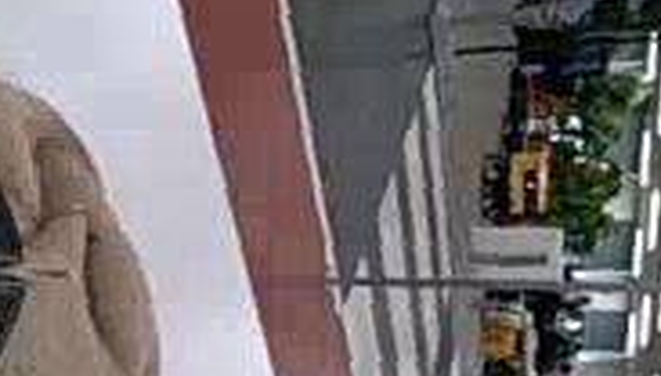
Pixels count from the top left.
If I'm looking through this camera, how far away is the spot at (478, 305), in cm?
822.2 cm.
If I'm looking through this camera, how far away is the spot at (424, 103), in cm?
638.6 cm.
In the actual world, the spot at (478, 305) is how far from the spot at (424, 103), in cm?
276.2 cm.
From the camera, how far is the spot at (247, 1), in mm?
2885 mm.
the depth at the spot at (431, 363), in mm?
6647 mm.
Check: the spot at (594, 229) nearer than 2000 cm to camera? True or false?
True.
